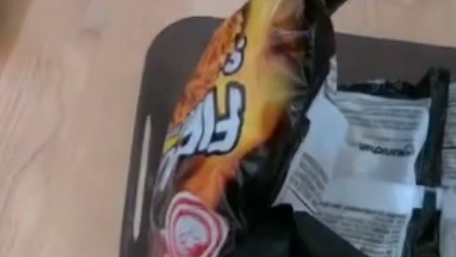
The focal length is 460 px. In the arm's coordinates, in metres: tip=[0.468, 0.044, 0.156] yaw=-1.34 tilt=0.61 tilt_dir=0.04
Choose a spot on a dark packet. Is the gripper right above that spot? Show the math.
Dark packet: pixel (225, 146)
Where the gripper would land: (234, 251)
Offset right in the image: about -0.017 m
Offset up in the image: about 0.020 m
Image right, in the arm's axes = (cos(yaw), sin(yaw)) = (cos(-1.34), sin(-1.34)) = (0.229, -0.973)
Image up, in the arm's axes = (-sin(yaw), cos(yaw)) = (0.973, 0.229)
Move = offset right * image right + offset up * image up = -0.017 * (0.229, -0.973) + 0.020 * (0.973, 0.229) = (0.016, 0.021) m
New position = tip + move = (0.468, 0.044) + (0.016, 0.021) = (0.484, 0.065) m
Distance to move = sqrt(0.016^2 + 0.021^2) = 0.026 m
Lined up (within 0.02 m)? 0.026 >= 0.02, so no
